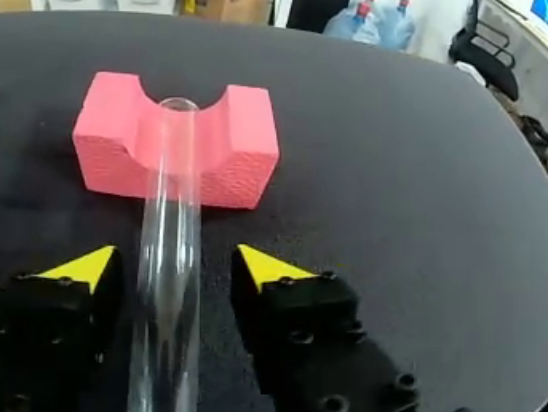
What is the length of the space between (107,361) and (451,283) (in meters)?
0.17

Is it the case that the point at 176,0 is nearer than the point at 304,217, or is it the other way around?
the point at 304,217

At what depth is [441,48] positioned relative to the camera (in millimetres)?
2133

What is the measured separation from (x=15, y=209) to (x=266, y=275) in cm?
11.4

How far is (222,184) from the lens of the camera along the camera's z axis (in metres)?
0.14

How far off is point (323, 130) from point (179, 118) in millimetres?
103

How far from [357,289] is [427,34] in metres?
2.47

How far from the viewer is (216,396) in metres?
0.11

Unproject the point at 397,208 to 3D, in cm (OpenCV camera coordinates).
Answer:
(7.2, 0.4, 18.9)

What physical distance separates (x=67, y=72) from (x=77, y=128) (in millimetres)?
108

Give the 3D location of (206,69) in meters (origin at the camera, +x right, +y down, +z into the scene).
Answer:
(-0.045, -0.095, 0.219)

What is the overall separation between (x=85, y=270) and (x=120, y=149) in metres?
0.05

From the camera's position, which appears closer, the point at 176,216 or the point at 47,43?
the point at 176,216

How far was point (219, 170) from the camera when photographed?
0.13 meters

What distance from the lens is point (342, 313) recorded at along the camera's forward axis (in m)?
0.08

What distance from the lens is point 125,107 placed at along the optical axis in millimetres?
123

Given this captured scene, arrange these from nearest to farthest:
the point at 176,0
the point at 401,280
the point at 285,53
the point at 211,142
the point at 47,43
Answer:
1. the point at 211,142
2. the point at 401,280
3. the point at 47,43
4. the point at 285,53
5. the point at 176,0

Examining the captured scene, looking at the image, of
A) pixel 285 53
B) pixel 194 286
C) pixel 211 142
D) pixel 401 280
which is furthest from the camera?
pixel 285 53

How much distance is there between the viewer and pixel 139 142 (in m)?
0.12

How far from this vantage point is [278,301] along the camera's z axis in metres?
0.08

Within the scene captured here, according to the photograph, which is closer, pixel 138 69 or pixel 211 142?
pixel 211 142

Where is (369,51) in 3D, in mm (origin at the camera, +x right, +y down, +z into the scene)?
(105, -148, 310)

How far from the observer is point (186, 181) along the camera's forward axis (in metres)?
0.13
